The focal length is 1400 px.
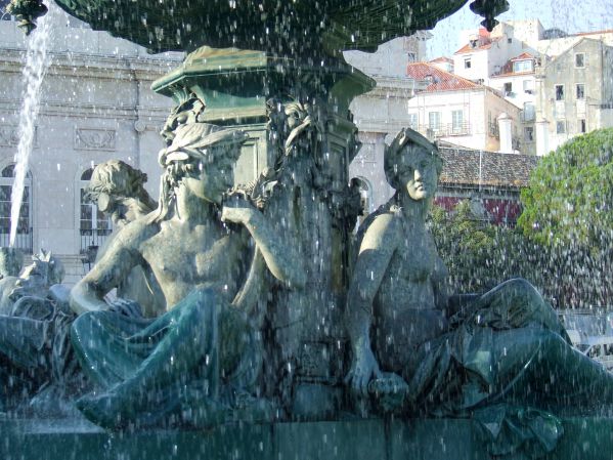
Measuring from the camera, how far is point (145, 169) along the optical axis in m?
34.2

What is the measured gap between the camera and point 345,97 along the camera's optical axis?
6680 millimetres

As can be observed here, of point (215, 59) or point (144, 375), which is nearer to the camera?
point (144, 375)

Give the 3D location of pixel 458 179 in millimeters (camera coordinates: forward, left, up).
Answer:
(50748, -5538, 1821)

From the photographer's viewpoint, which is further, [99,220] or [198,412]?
[99,220]

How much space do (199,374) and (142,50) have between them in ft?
96.6

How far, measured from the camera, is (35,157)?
1331 inches

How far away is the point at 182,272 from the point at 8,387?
0.85 meters

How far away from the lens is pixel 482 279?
36.1 m

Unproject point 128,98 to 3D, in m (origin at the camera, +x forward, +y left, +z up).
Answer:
(34.47, 4.39, 3.23)

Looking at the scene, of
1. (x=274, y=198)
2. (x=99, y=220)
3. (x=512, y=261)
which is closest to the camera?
(x=274, y=198)

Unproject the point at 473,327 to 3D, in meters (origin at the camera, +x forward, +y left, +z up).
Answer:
(5.80, -0.69, -0.40)

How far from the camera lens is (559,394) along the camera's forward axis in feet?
19.0

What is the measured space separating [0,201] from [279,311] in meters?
28.0

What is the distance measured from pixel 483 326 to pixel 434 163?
90cm

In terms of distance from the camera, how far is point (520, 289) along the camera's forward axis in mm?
5793

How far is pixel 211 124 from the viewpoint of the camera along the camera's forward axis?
19.7ft

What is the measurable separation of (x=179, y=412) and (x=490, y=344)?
1.41m

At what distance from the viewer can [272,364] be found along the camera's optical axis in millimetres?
5938

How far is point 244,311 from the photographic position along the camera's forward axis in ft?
18.8

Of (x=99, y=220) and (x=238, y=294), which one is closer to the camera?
(x=238, y=294)

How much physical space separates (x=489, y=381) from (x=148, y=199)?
2202 millimetres

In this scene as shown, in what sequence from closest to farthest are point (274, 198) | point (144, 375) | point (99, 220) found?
point (144, 375), point (274, 198), point (99, 220)
